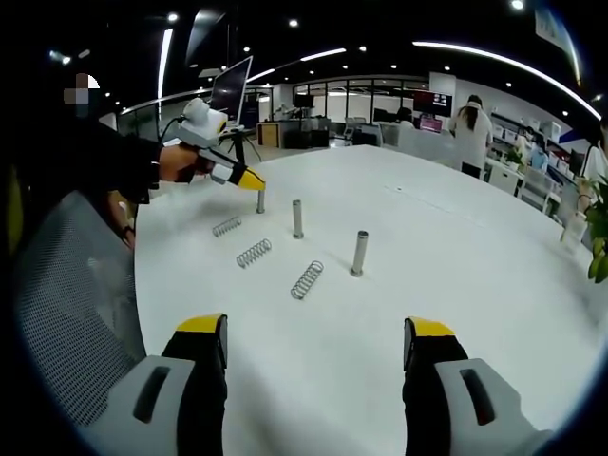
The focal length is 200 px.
* **the point at [271, 77] or the point at [466, 195] in front:** The point at [466, 195]
* **Distance (the point at [466, 195], the point at [185, 92]):** 6.84 metres
* **the point at [185, 92] depth:** 4.00 metres
* **the point at [281, 168] / the point at [366, 104] distance:** 6.03 metres
* **the point at [259, 90] depth from viewpoint:** 5.09 metres
* **sensor-to-point at [281, 168] distance:** 0.63 metres
